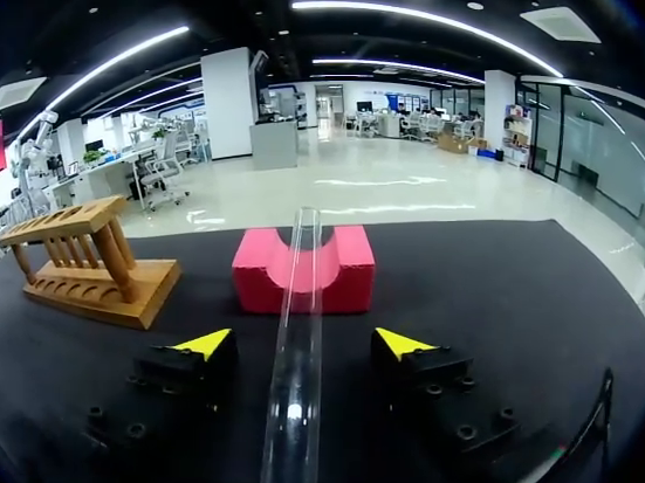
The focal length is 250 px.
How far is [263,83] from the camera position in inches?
181.56

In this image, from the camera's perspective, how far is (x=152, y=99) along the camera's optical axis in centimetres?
438.7

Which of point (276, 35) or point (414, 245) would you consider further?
point (276, 35)

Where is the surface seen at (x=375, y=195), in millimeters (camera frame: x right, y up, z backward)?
(572, 494, -2614)

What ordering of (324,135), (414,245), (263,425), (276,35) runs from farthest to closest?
(324,135), (276,35), (414,245), (263,425)

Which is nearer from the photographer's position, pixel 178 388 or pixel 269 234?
pixel 178 388

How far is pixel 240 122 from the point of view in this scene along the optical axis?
4285 millimetres

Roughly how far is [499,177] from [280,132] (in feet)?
12.10

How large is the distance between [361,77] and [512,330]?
6.57m

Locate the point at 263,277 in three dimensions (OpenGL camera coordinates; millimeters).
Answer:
(-32, -20, -133)

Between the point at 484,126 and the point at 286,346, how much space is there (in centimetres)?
659.5

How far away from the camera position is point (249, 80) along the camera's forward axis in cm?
393.3

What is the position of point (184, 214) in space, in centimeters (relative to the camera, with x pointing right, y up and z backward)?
(-147.7, 29.4, -235.5)

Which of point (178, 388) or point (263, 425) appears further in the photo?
point (263, 425)

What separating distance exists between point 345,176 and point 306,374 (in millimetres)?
3250

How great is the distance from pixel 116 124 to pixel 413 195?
674.9 centimetres

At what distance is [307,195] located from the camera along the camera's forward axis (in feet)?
8.72

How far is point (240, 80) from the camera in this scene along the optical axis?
3.87 meters

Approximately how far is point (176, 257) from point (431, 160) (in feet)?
14.75

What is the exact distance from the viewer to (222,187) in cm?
303.9

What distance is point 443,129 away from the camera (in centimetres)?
490.4

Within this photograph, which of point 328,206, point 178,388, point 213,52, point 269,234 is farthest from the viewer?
point 213,52

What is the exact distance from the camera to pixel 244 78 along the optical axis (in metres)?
3.87
